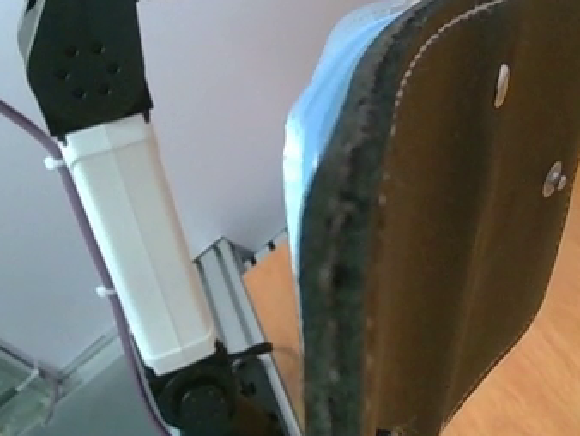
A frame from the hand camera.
* **closest to lens, the spot at pixel [380, 143] or the spot at pixel [507, 227]:** spot at pixel [380, 143]
* **closest to lens, the spot at pixel [520, 38] or the spot at pixel [43, 395]:** spot at pixel [520, 38]
* **closest to lens, the spot at pixel [90, 169] or the spot at pixel [316, 225]:** spot at pixel [316, 225]
